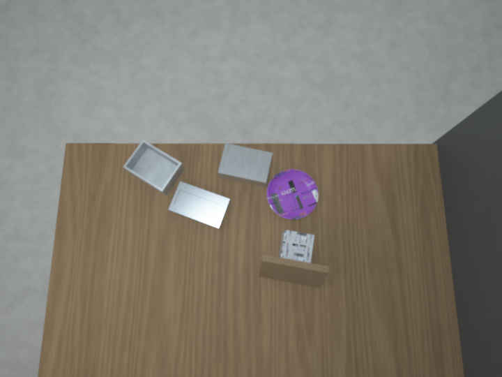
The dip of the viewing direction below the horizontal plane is 76 deg.
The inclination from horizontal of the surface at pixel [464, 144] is 90 deg.
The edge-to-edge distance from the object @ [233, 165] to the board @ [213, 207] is 49 mm.
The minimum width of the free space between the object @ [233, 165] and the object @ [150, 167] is 98 mm.
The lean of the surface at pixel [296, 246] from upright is 90 deg.
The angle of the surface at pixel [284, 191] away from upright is 90 deg.
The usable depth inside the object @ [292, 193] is 9 mm.
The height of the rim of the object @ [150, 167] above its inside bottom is 46 mm.
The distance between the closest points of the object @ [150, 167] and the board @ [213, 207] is 13 mm.
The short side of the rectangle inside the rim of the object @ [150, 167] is 79 mm.
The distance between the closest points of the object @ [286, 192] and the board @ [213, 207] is 99 mm.
